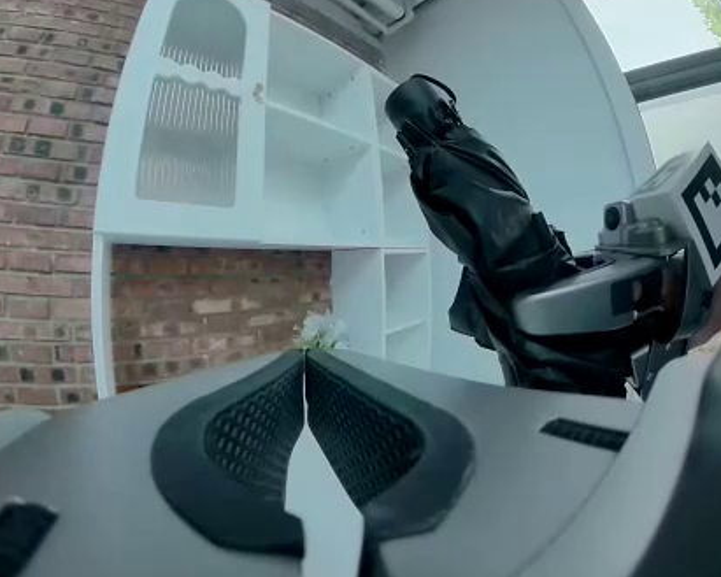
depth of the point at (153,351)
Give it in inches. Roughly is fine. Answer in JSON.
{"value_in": 23}
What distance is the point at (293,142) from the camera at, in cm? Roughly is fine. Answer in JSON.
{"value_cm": 67}
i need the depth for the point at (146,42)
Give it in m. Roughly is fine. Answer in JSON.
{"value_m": 0.24}
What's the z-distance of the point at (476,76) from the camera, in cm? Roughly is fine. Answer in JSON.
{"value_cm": 101}
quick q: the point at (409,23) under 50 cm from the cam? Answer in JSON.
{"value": false}
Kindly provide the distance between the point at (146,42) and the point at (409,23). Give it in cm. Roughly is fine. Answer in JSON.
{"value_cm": 161}
